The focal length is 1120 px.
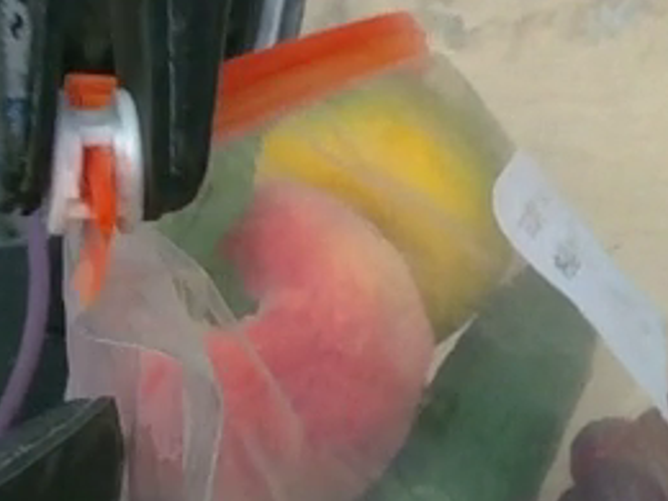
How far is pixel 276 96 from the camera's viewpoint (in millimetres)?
172

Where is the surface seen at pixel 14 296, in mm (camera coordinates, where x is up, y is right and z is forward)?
(-19, -135, 491)

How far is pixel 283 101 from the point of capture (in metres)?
0.173

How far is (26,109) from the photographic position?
11.0cm

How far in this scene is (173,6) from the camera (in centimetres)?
11.0

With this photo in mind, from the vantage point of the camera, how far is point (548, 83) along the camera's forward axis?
0.462 metres

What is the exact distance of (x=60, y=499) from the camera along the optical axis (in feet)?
0.407

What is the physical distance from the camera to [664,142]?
424 mm

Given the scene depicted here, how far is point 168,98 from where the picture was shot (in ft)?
0.371

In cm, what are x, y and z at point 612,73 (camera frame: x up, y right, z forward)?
(7.4, 11.6, 45.1)

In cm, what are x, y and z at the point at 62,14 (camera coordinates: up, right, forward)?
(2.3, -2.6, 10.9)

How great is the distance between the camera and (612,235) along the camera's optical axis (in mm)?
409
